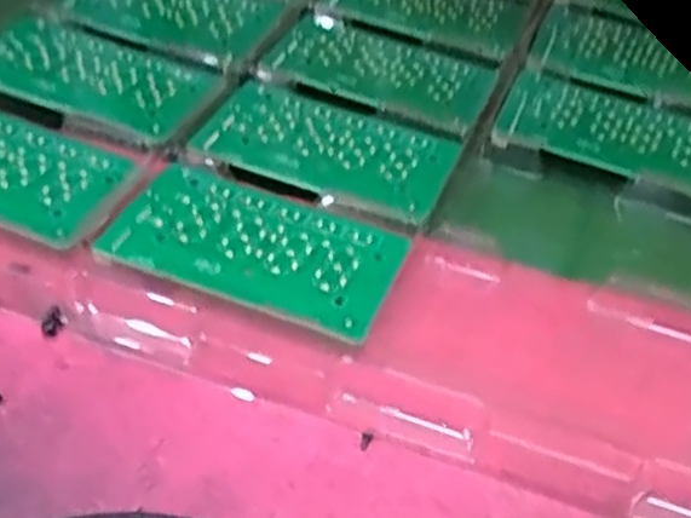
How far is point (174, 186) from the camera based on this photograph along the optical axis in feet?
1.148

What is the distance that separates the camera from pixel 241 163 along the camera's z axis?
0.367m

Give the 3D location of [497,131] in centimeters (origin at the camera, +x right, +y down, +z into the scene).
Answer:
(6.9, -5.8, 39.2)

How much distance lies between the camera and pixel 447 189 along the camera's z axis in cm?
36.6

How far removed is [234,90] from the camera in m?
0.403

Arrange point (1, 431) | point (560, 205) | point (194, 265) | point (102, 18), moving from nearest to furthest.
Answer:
point (1, 431) → point (194, 265) → point (560, 205) → point (102, 18)

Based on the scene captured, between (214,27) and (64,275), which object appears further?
(214,27)

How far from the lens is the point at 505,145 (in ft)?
1.276

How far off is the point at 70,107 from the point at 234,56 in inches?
3.31

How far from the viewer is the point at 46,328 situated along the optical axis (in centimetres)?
31.2

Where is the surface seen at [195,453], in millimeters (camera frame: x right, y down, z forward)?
(-47, 61, 277)

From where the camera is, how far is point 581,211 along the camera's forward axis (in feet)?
1.217

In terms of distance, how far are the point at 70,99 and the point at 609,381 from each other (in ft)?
0.837

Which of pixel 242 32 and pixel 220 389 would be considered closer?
pixel 220 389

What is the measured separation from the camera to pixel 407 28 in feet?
1.485

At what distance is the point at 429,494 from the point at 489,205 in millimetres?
137

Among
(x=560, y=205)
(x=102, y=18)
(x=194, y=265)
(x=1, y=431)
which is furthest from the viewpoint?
(x=102, y=18)

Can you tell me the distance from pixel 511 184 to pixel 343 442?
0.147 metres

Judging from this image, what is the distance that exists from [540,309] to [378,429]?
8.3 cm

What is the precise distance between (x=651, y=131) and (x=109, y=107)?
0.804 feet

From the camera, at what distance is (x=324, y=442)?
0.935 feet

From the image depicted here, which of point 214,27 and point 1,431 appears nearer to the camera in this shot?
point 1,431

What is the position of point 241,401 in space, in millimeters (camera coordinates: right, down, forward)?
(-34, 47, 292)
